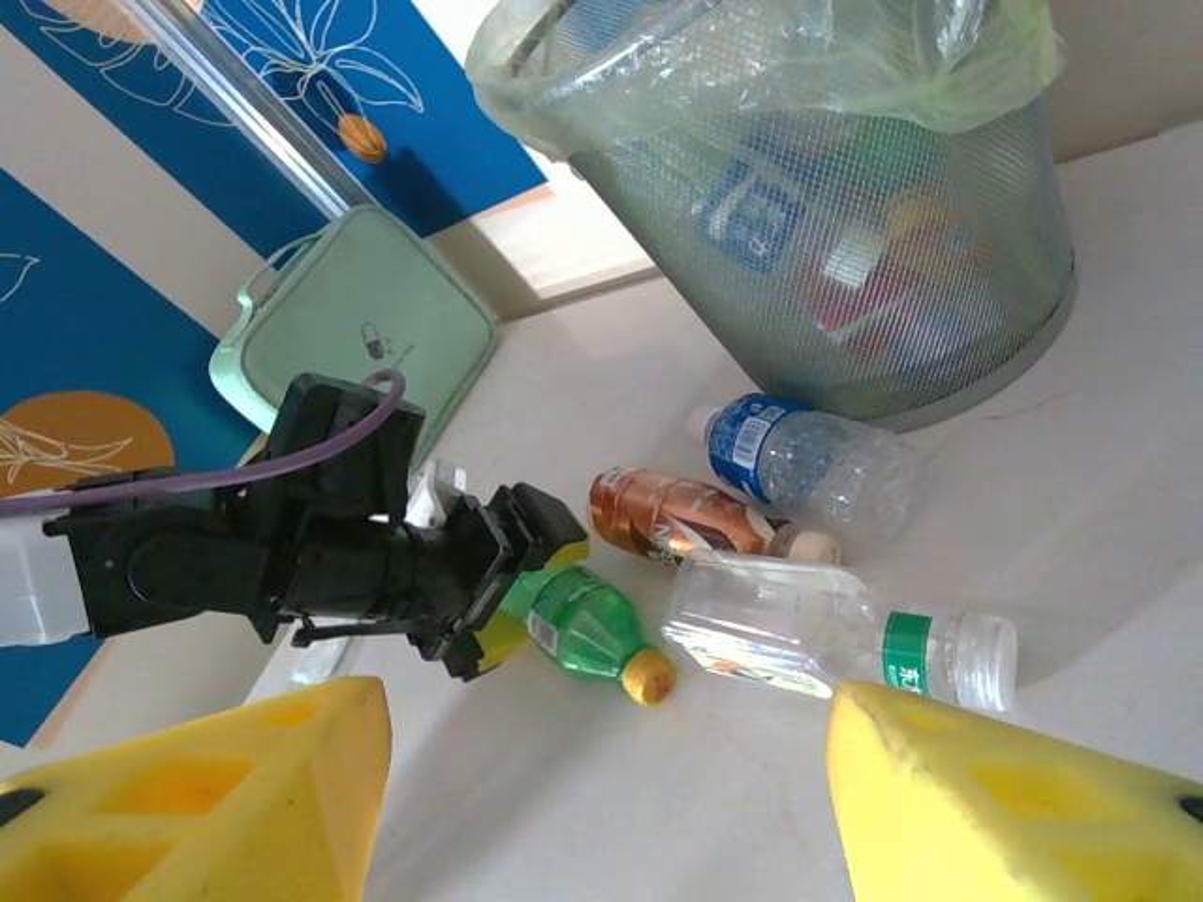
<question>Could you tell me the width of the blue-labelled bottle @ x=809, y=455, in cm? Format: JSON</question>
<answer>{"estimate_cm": 6.3}</answer>
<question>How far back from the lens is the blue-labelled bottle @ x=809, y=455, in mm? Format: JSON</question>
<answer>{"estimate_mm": 416}</answer>
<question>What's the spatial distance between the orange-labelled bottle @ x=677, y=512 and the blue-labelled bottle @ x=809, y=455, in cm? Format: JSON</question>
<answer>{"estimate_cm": 8.6}</answer>
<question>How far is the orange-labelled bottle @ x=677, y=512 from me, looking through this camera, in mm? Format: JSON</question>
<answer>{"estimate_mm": 452}</answer>
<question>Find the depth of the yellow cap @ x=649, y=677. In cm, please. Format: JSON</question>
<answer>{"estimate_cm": 42.4}</answer>
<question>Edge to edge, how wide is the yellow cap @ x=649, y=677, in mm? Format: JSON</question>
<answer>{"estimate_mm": 30}</answer>
